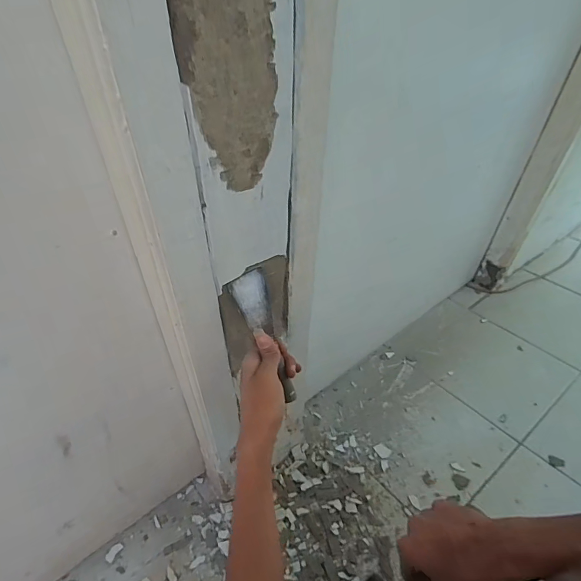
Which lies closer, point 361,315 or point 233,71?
point 233,71

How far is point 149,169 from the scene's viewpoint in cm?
29.7

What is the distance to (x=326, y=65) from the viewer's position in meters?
0.36

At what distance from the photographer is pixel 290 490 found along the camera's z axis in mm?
736

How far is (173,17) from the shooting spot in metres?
0.26

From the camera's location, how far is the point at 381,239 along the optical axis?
2.627 ft

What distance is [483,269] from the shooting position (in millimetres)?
1227

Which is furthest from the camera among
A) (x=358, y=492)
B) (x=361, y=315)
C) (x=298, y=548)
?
(x=361, y=315)

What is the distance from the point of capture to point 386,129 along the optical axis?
73.1cm

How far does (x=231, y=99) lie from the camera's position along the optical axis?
12.36 inches

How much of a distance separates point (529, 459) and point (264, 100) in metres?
0.88

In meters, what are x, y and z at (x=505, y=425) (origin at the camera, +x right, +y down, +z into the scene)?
(0.477, 0.308, 0.876)

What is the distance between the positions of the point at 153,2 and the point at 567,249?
1584mm

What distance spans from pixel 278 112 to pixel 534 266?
1297 millimetres

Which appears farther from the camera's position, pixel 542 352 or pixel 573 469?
pixel 542 352

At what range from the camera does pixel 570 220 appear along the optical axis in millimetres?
1497

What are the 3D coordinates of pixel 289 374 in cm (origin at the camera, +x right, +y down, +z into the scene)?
(-0.2, 10.1, 44.2)

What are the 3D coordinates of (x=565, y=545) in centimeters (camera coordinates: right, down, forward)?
(24.0, 22.6, 33.8)

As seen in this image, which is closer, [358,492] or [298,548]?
[298,548]

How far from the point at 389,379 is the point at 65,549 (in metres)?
0.77

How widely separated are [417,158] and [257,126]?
0.50 metres

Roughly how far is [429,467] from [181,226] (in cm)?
73.8

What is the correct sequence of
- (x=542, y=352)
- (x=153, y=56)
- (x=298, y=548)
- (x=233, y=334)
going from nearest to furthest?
1. (x=153, y=56)
2. (x=233, y=334)
3. (x=298, y=548)
4. (x=542, y=352)
